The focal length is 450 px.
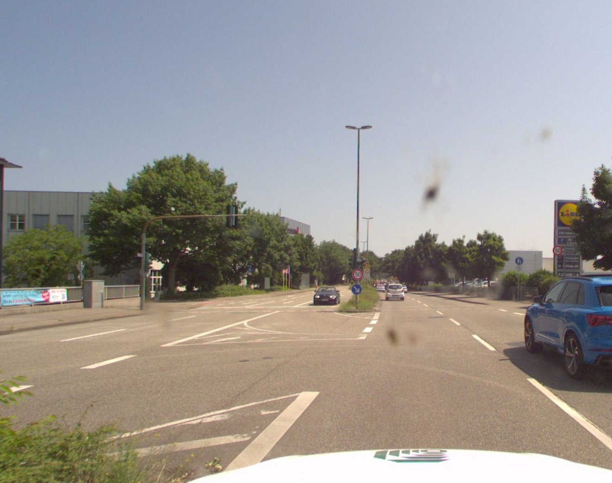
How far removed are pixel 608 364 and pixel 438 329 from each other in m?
8.39

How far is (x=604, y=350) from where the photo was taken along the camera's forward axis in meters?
5.16

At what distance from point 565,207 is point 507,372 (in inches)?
1159

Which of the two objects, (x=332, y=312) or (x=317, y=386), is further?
(x=332, y=312)

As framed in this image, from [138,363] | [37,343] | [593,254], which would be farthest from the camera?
[593,254]

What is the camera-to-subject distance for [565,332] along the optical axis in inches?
253

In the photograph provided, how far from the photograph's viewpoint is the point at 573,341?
5.92 metres

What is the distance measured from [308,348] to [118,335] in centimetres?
771

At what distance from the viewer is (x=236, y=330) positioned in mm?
15640

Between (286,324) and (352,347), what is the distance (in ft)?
23.9

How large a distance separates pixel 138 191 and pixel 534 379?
164ft

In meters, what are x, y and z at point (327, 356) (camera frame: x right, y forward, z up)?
(0.50, 9.34, -2.37)

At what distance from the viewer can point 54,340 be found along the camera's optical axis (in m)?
14.6

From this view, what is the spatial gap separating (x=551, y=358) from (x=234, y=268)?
6353 cm

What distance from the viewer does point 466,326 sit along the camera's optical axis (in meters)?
13.9

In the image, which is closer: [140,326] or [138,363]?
[138,363]

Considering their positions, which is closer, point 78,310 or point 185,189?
point 78,310

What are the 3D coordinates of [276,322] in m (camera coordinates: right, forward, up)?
(-1.02, 18.47, -3.23)

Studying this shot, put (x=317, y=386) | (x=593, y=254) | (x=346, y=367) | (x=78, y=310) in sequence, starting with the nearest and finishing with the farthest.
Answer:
(x=317, y=386)
(x=346, y=367)
(x=593, y=254)
(x=78, y=310)

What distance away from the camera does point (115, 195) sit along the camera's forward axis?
2043 inches

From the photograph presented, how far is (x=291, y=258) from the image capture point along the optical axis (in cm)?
7931

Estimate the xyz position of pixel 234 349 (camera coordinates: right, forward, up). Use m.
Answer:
(-1.55, 10.86, -2.51)

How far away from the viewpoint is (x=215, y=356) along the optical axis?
10.0m
